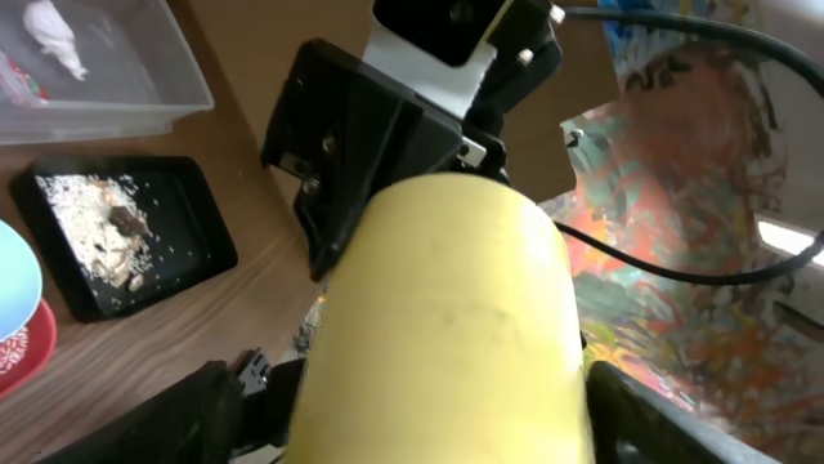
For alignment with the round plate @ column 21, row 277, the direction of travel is left.
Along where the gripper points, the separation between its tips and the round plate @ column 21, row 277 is 231 mm.
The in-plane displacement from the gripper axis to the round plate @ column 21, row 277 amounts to 337 mm to the left and 119 mm down.
